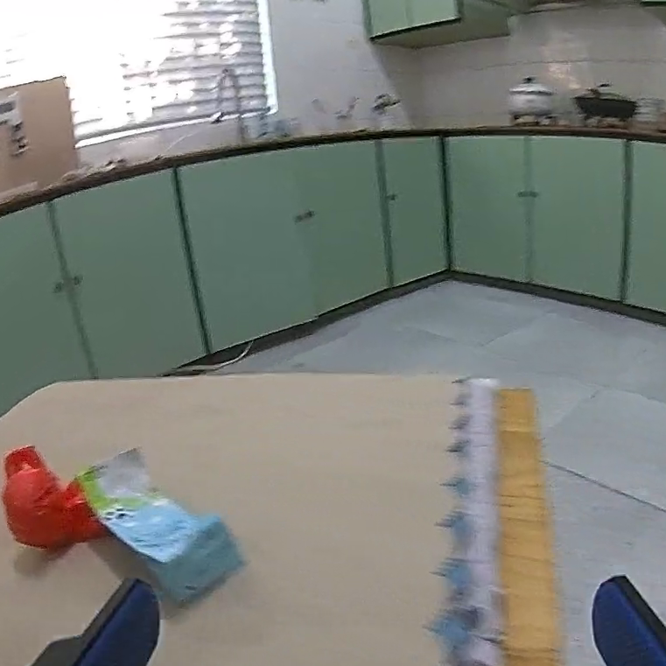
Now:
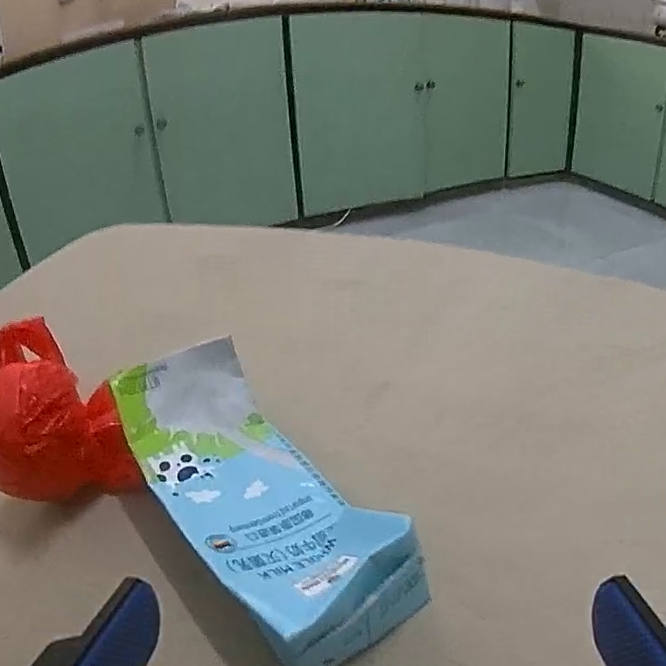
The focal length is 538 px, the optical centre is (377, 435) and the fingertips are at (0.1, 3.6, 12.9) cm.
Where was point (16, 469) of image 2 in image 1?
[28, 524]
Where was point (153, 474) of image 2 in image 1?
[105, 518]
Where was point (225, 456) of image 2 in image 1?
[139, 507]
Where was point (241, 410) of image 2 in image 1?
[145, 485]
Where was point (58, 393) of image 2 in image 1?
[49, 484]
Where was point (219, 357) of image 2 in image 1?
[132, 459]
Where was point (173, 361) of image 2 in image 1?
[109, 463]
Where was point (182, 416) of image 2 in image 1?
[116, 489]
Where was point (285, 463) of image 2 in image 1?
[172, 508]
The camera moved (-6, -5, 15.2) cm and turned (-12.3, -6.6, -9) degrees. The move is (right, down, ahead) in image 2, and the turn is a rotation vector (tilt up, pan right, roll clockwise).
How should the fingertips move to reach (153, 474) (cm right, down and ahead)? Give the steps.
In image 1: (105, 518)
Lens distortion: large, but it has little effect on this depth
Without the rotation = (105, 518) rotated by (12.3, 6.6, 9) degrees = (179, 364)
Shift in y = 364 - 474 = -110 px
Pixels from centre = 364 - 435 = -71 px
Depth = (focal length · move down - pixels from centre · move ahead) / shift = (538 · (-5) - (-71) · 15.2) / (-110) = (-2690 - (-1079.2)) / (-110) = -1610.8 / (-110) = 14.6 cm
Right of the camera ≈ -6.5 cm
Down from the camera ≈ 1.1 cm
From the fingertips = (right, down, depth) - fingertips = (-6.5, 1.1, 14.6) - (0.1, 3.6, 12.9) = (-6.6, -2.5, 1.7) cm
If I closed now, would that point be between the fingertips? no
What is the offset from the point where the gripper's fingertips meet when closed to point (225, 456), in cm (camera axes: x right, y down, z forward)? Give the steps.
In image 1: (139, 507)
Lens distortion: large, but it has little effect on this depth
Without the rotation = (139, 507) rotated by (12.3, 6.6, 9) degrees = (210, 359)
Shift in y = 359 - 456 = -97 px
Pixels from centre = 359 - 435 = -76 px
Depth = (focal length · move down - pixels from centre · move ahead) / shift = (538 · (-5) - (-76) · 15.2) / (-97) = (-2690 - (-1155.2)) / (-97) = -1534.8 / (-97) = 15.8 cm
Right of the camera = (x - centre x) · depth / focal length = (225 - 377) · 15.8 / 538 = -4.5 cm
Down from the camera = (y - centre y) · depth / focal length = (456 - 435) · 15.8 / 538 = 0.6 cm
From the fingertips = (right, down, depth) - fingertips = (-4.5, 0.6, 15.8) - (0.1, 3.6, 12.9) = (-4.6, -3.0, 2.9) cm
If I closed now, would that point be between the fingertips? no
